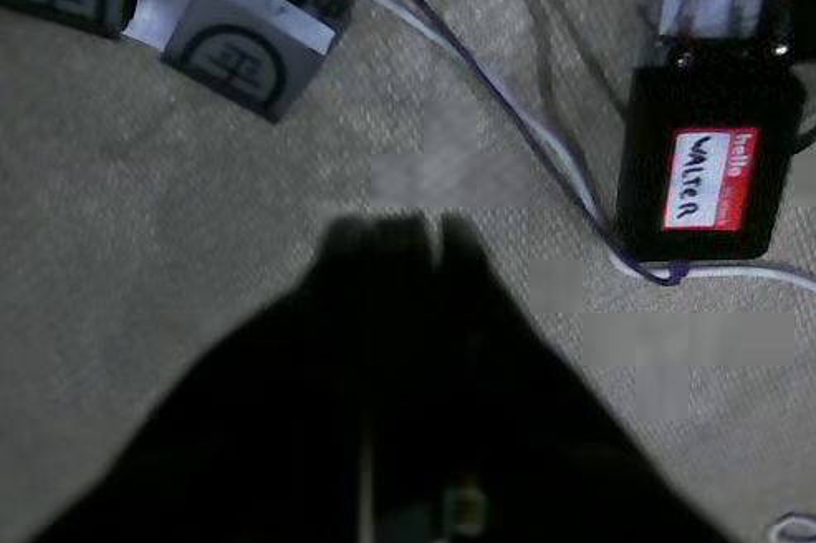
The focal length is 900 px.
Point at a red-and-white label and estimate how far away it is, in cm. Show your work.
Pixel: (712, 151)
Edges: (703, 229), (716, 130)
Apparent size = √((716 - 703)² + (229 - 130)²) = 100 px
Actual size ≈ 6.8 cm
Depth = focal length × actual size / apparent size = 900 × 6.8 / 100 = 61.2 cm
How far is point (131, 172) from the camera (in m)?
0.73
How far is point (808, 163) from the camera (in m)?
0.70
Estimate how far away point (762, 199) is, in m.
0.59
